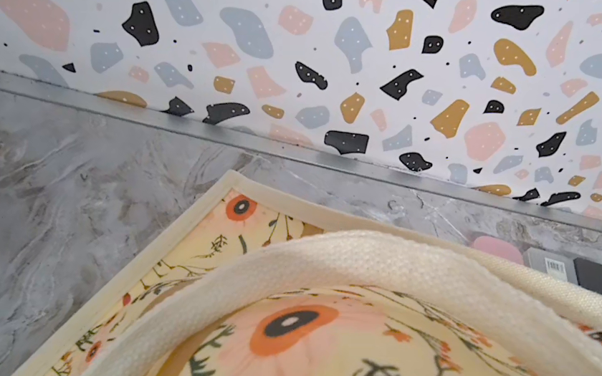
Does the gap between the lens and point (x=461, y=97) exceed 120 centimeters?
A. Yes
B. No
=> B.
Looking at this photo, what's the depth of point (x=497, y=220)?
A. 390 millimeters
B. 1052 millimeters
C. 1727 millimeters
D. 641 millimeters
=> D.
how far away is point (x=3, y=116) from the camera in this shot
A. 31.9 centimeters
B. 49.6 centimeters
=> B.
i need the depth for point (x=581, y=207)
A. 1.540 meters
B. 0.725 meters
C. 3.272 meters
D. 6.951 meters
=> B.
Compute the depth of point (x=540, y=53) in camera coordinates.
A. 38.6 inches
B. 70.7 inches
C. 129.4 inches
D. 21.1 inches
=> D.
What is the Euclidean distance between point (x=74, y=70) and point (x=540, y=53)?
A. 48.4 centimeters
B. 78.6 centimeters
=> A.
